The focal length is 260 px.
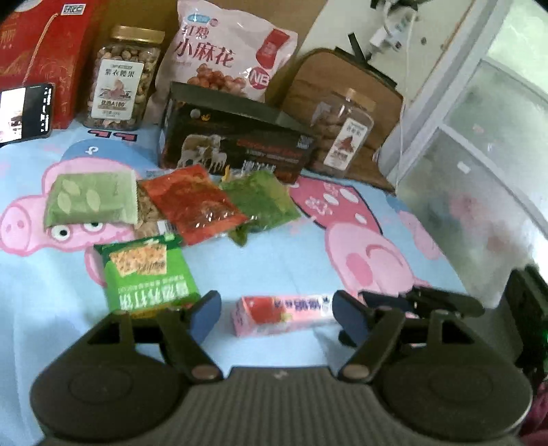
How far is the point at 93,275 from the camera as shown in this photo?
0.472 feet

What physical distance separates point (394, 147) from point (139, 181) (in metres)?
0.709

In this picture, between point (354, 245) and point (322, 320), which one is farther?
point (354, 245)

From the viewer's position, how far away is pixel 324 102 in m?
0.437

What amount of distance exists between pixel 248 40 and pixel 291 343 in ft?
1.469

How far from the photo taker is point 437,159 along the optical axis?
0.597 m

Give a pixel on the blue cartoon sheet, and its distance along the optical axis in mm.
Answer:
(281,261), 247 mm

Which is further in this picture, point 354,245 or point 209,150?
point 354,245

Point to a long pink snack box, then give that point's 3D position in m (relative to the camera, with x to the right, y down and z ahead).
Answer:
(281,314), at (0.000, 0.055, 0.174)

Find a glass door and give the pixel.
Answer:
(480, 172)

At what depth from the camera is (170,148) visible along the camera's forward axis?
0.255m

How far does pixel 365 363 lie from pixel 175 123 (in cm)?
27.2

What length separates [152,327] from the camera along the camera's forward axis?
79mm

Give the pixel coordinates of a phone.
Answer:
(24, 113)

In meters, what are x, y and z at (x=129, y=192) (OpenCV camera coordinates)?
(-0.132, -0.038, 0.192)

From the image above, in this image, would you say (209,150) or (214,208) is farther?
(209,150)

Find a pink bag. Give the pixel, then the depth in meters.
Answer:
(226, 58), 0.329 meters

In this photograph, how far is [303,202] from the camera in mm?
353

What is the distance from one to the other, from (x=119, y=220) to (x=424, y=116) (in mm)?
782

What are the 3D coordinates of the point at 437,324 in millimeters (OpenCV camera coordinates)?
(56, 31, 75)

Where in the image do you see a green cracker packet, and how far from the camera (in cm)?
(147, 274), 15.0 cm

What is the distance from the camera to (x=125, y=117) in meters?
0.287

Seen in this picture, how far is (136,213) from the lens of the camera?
0.187 metres
